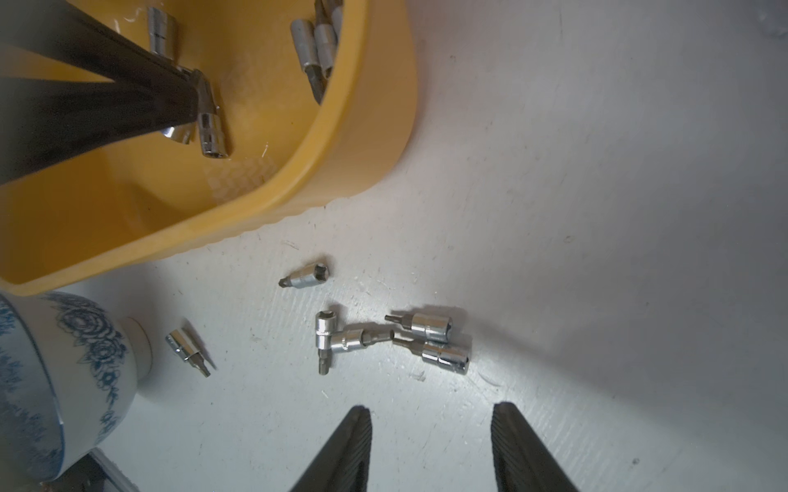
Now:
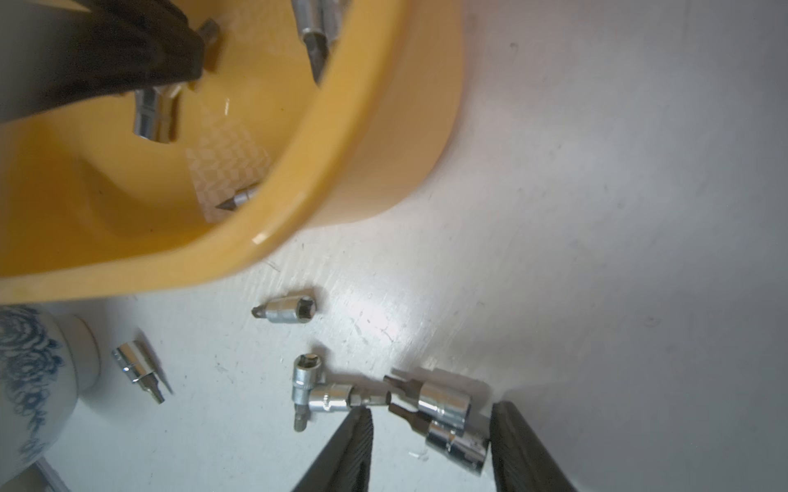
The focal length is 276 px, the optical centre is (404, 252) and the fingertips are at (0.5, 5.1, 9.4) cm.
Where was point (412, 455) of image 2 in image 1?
[413, 379]
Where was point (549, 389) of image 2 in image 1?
[506, 304]
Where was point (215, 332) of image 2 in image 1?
[249, 309]
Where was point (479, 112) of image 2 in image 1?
[433, 107]
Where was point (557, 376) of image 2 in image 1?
[511, 292]
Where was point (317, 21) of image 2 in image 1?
[314, 57]
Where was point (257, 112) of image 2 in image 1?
[272, 128]
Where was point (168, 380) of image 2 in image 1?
[212, 358]
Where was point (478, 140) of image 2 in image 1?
[436, 127]
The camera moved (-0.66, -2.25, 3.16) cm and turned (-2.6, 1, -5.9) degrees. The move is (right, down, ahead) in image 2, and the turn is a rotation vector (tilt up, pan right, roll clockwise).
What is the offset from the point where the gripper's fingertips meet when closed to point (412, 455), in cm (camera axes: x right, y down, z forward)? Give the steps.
In image 1: (413, 379)
Lens distortion: small
Without the rotation = (413, 379) rotated by (2.6, -1, 5.9) degrees = (396, 364)
Parallax in y = 364 - 455 = -91 px
Pixels from centre = 364 - 252 = 112 px
Depth = (focal length * move down - pixels from centre * move ahead) / parallax = (276 * (-2.25) - 112 * 3.16) / (-91) = (-621 - 353.92) / (-91) = -974.92 / (-91) = 10.7 cm
Right of the camera ~ 0.3 cm
Down from the camera ~ 7.4 cm
From the fingertips = (right, down, depth) - fingertips = (0.3, 7.4, 10.7) - (0.5, 5.1, 9.4) = (-0.2, 2.3, 1.3) cm
Between the fingers? no
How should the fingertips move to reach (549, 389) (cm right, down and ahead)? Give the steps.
In image 1: (506, 304)
Lens distortion: small
Without the rotation = (506, 304) rotated by (2.6, -1, 5.9) degrees = (495, 301)
Parallax in y = 301 - 389 = -88 px
Pixels from centre = 301 - 252 = 49 px
Depth = (focal length * move down - pixels from centre * move ahead) / parallax = (276 * (-2.25) - 49 * 3.16) / (-88) = (-621 - 154.84) / (-88) = -775.84 / (-88) = 8.8 cm
Right of the camera ~ 4.6 cm
Down from the camera ~ 4.1 cm
From the fingertips = (right, down, depth) - fingertips = (4.6, 4.1, 8.8) - (0.5, 5.1, 9.4) = (4.1, -1.0, -0.6) cm
Between the fingers? maybe
